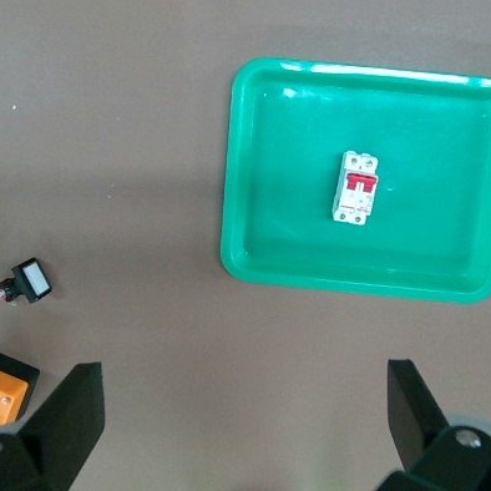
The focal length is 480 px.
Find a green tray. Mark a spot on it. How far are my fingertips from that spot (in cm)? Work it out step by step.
Where the fingertips would meet: at (245, 369), depth ≈ 16.4 cm
Green tray: at (444, 135), depth ≈ 56.7 cm
Forward = object depth - fingertip depth = 56.7 - 16.4 = 40.3 cm
Right of the fingertips ≈ 20.8 cm
Down from the fingertips ≈ -12.9 cm
Distance = √(forward² + right² + down²) = √(40.3² + 20.8² + (-12.9)²) = 47.2 cm
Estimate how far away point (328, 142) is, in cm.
57.7
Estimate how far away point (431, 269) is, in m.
0.594
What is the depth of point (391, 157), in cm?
57.5
